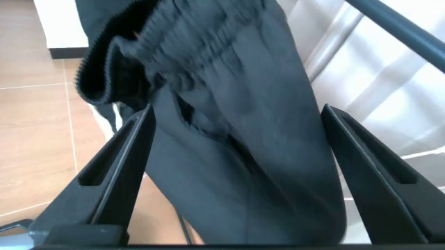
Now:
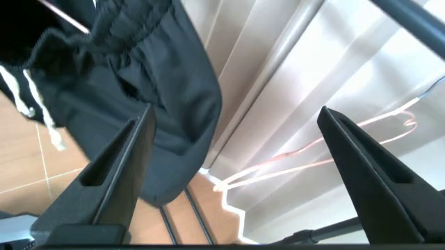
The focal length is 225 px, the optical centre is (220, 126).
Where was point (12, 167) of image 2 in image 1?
[50, 179]
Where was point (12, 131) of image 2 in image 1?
[52, 146]
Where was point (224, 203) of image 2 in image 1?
hidden
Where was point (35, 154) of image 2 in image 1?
[71, 168]
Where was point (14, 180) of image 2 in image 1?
[51, 192]
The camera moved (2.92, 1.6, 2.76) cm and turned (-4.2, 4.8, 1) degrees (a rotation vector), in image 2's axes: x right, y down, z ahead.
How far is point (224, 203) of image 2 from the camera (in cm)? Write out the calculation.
Same point in image 1: hidden, so can't triangulate
Estimated depth ≈ 129.1 cm
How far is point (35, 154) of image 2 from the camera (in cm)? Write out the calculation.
Same point in image 1: (71, 168)
Lens distortion: small
Corrected for the turn = (71, 168) rotated by (4.2, -4.8, -1) degrees = (45, 156)
Shift in x = 45 − 35 = 10 px
Pixels from centre = 45 − 220 = -175 px
Depth = (focal length × move right − pixels from centre × move ahead) ÷ shift = (225 × 2.92 − (-175) × 2.76) ÷ 10 = (657 − (-483)) ÷ 10 = 1140 ÷ 10 = 114.0 cm
